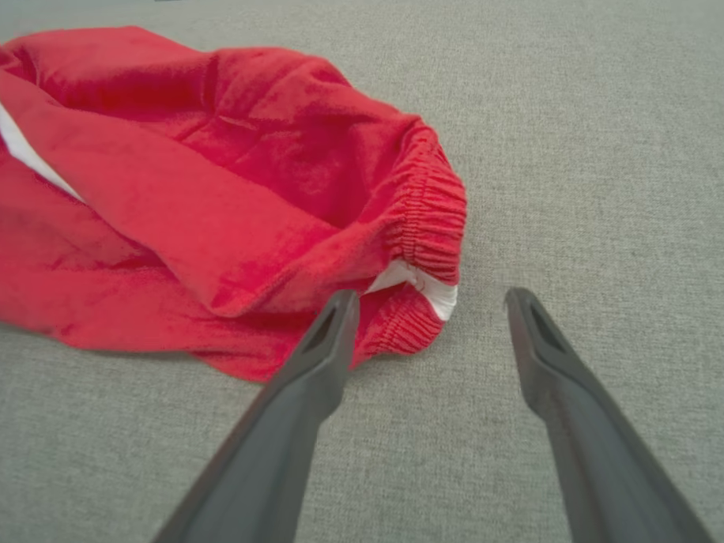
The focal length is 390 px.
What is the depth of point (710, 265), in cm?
15.7
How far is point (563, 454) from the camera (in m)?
0.070
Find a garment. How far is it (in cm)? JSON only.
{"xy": [228, 192], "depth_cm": 14.7}
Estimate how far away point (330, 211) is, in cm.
15.1
